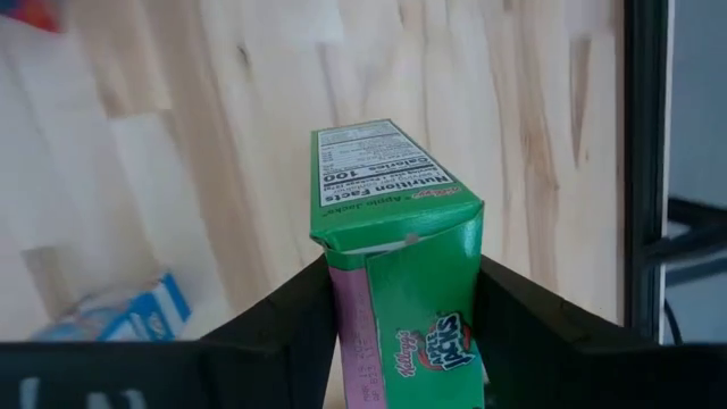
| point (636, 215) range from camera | 33 centimetres. |
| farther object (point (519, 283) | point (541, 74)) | Point (541, 74). |
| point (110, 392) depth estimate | 3 centimetres. |
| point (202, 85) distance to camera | 26 centimetres. |
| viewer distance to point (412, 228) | 8 centimetres. |
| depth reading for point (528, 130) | 31 centimetres. |
